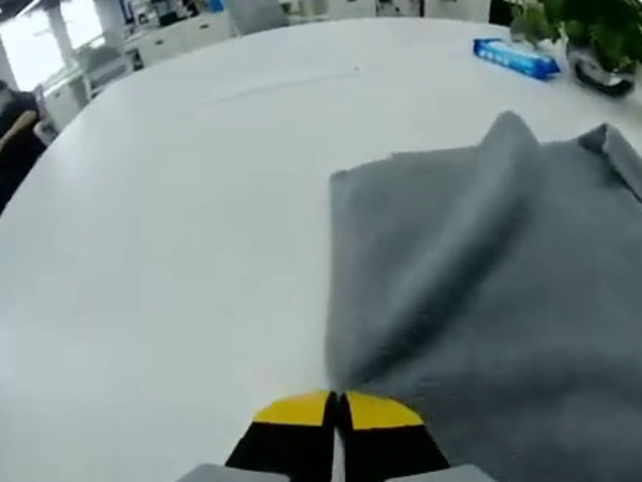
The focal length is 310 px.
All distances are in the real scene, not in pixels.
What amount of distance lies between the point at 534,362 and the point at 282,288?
0.469ft

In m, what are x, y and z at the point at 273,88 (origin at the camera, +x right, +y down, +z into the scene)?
(-0.067, -0.217, 0.404)

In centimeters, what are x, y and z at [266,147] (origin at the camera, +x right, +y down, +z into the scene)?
(-5.3, -9.1, 29.0)

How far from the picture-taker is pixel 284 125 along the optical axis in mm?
318

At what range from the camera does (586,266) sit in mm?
146

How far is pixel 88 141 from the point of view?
1.458 feet

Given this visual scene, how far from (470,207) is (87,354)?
27.0 centimetres

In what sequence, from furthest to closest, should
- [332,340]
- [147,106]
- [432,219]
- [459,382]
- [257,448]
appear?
[147,106]
[432,219]
[332,340]
[459,382]
[257,448]

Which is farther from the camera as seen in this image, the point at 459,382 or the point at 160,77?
the point at 160,77

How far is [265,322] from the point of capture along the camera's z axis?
16.6cm

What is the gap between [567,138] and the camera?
26.7 cm

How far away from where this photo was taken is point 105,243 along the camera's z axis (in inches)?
9.24

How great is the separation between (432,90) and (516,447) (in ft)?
1.288

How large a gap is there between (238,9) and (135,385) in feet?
5.002

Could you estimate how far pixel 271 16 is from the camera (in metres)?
1.284

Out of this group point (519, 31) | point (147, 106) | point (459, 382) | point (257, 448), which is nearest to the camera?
point (257, 448)

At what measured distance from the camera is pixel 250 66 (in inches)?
20.30

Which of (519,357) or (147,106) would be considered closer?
(519,357)

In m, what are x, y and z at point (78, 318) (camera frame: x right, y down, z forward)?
(-0.190, 0.055, 0.183)

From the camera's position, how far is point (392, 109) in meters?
0.318

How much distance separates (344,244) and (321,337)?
0.184ft

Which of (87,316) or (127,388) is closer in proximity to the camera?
(127,388)

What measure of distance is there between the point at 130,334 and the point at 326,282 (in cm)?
13.4
